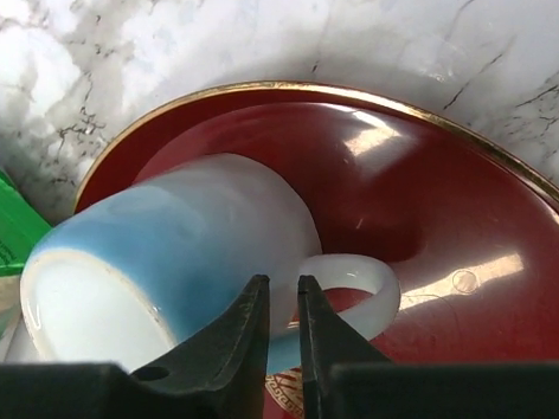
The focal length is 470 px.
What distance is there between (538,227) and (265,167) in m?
0.110

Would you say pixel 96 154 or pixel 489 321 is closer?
pixel 489 321

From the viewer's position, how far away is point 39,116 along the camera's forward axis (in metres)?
0.265

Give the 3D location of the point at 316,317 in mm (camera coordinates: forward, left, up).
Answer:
(104, -8, -25)

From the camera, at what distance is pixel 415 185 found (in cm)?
17.7

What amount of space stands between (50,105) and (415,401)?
10.72 inches

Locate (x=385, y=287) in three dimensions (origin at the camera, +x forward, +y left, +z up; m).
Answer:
(0.166, -0.038, -0.028)

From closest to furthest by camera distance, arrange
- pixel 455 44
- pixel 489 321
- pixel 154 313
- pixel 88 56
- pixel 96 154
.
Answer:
pixel 154 313 → pixel 455 44 → pixel 489 321 → pixel 88 56 → pixel 96 154

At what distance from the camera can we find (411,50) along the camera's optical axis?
6.49 inches

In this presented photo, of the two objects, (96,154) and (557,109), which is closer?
(557,109)

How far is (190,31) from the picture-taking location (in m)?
0.203

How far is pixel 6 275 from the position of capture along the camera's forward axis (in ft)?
0.779

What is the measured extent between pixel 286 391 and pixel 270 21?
18.4cm

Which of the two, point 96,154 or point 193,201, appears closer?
point 193,201

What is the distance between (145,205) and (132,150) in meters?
0.069

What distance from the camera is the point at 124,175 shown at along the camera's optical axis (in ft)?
0.759

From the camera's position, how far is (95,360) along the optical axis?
158 millimetres

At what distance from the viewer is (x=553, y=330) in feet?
0.562

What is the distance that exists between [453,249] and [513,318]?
37 millimetres

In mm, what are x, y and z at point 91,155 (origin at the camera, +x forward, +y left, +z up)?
(258, 102, 29)

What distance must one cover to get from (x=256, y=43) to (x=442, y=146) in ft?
0.279

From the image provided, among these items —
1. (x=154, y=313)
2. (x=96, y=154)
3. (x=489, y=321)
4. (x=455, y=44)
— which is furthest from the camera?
(x=96, y=154)

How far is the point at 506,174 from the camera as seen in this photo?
0.159 m
